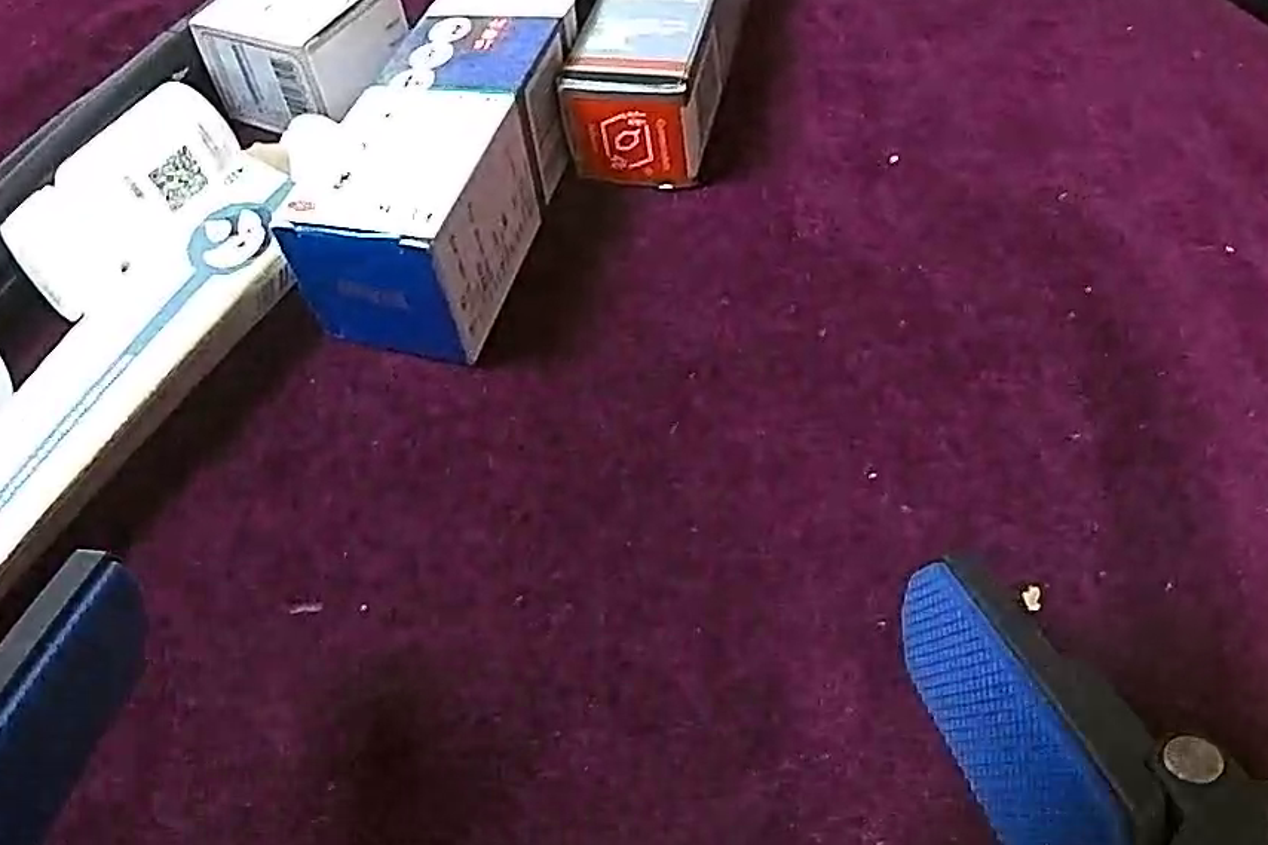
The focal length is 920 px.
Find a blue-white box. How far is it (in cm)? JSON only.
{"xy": [410, 250], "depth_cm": 15.5}
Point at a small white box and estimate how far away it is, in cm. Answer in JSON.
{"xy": [294, 36], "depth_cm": 20.3}
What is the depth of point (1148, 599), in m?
0.119
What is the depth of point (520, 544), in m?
0.154
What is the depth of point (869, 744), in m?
0.118
